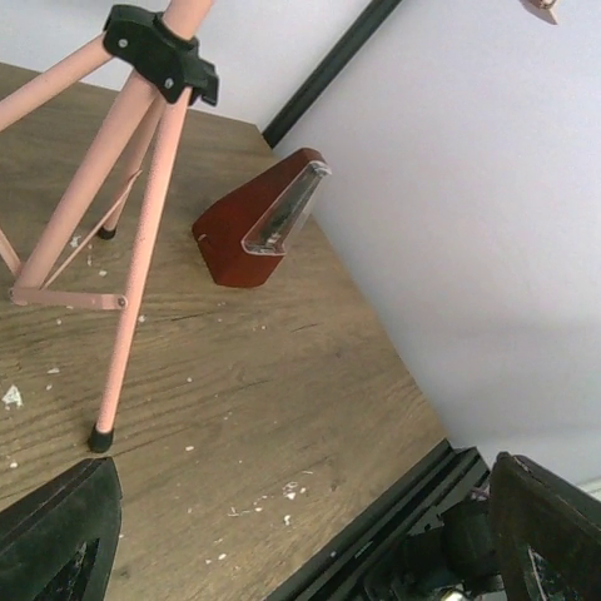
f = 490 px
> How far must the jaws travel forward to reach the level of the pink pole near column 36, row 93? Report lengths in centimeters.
The forward offset of the pink pole near column 36, row 93 from the gripper's fingertips along the approach axis is 24.2 cm.
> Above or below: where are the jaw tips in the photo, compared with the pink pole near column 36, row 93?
The jaw tips appear below the pink pole near column 36, row 93 in the photo.
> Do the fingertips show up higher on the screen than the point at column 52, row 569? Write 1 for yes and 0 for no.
1.
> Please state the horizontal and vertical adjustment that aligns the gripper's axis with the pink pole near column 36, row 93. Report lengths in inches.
Aligning the claw with the pink pole near column 36, row 93 in the gripper's frame takes 6.2 in left and 2.5 in up.
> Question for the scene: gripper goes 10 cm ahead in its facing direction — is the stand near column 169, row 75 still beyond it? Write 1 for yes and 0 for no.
1
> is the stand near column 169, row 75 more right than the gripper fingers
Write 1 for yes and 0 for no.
0
